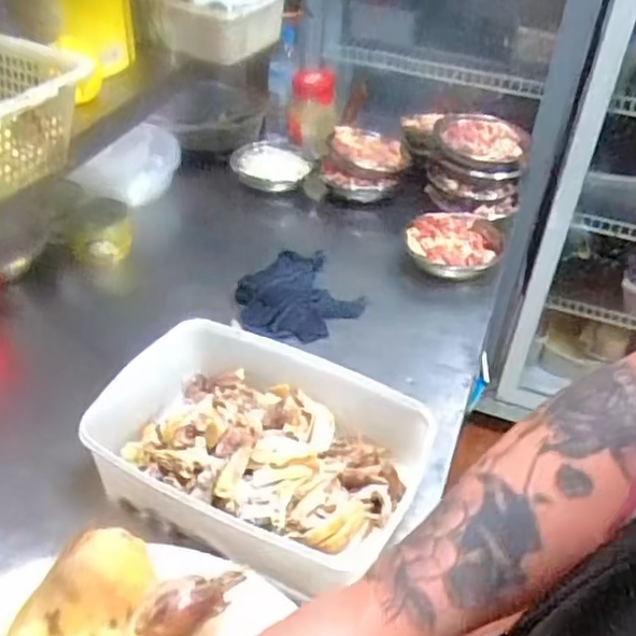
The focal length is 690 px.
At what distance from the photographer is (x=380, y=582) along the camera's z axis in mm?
424

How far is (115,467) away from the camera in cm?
68.0

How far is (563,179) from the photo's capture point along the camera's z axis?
120.3 centimetres

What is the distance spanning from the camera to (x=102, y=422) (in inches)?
31.65

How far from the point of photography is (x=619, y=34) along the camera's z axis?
1.017 m

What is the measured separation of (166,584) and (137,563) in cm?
3.9

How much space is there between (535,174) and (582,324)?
67.9 cm

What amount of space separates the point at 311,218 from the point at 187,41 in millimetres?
396

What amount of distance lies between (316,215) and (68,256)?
463mm

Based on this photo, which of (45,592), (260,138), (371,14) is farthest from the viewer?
(371,14)

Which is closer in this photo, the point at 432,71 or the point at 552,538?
the point at 552,538

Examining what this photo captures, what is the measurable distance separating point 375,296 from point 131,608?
2.278 ft

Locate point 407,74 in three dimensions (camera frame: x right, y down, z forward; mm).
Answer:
(192, -524, 1485)

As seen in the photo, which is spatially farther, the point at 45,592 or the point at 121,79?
the point at 121,79

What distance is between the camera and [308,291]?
1041mm

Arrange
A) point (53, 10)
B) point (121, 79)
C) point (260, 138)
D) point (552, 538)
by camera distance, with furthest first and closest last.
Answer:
point (260, 138) > point (121, 79) > point (53, 10) > point (552, 538)

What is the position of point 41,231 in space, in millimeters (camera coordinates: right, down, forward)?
(-421, -131, 1040)

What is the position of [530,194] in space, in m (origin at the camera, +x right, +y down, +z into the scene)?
(0.363, -0.212, 1.192)

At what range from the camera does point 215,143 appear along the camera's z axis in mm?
1327

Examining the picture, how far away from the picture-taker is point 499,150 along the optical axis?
3.816 feet

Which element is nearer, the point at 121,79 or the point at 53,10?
the point at 53,10

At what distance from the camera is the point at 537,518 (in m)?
0.405

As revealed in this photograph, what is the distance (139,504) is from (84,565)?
0.732 feet
